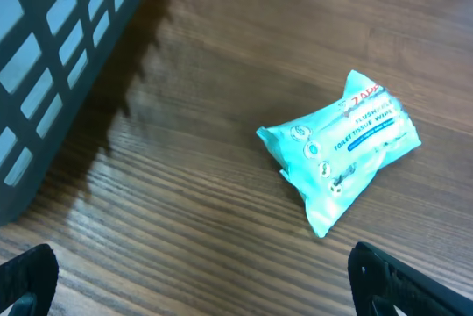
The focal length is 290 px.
Prompt: How much do the fingers need to go left or right to get in line with the packet @ (340, 149)?
Response: 9.6 centimetres to the right

Prompt: how far do the fingers have to go forward to get to the packet @ (340, 149)
Response: 11.1 centimetres

